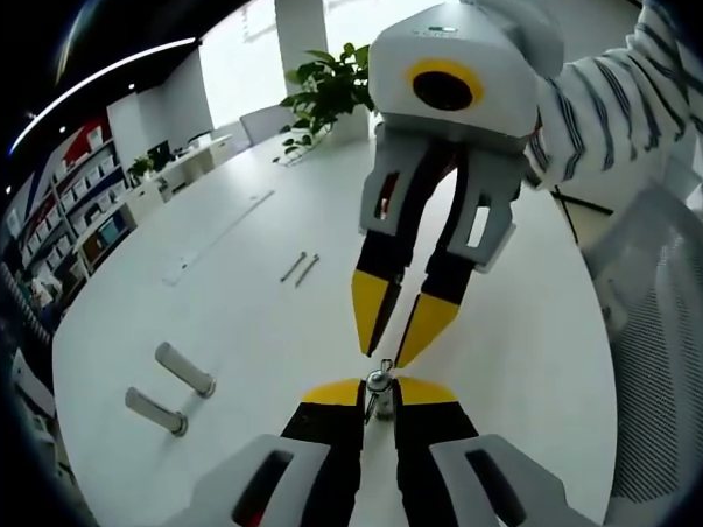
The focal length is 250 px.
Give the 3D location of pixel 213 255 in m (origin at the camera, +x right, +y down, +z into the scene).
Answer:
(-0.227, -0.014, 0.361)

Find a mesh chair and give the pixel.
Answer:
(674, 335)

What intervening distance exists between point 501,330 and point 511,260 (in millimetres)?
105

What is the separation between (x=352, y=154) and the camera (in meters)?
0.646

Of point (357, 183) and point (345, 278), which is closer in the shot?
point (345, 278)

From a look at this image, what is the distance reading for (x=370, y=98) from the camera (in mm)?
631

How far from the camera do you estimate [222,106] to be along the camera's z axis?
296.1 cm

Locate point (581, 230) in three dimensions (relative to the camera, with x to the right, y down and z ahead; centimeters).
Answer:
(195.1, -31.3, 141.8)

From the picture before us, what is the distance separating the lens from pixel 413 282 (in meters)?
0.251

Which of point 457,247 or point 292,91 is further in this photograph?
point 292,91

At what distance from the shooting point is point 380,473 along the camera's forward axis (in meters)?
0.121

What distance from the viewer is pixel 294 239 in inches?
13.75

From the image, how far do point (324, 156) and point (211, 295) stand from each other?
52.3 cm

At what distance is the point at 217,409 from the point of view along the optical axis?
6.72 inches

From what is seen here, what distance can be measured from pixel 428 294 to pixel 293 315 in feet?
0.541

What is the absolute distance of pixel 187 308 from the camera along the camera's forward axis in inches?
10.96

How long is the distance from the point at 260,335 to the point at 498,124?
0.251m

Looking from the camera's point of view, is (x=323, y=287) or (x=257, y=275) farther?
(x=257, y=275)
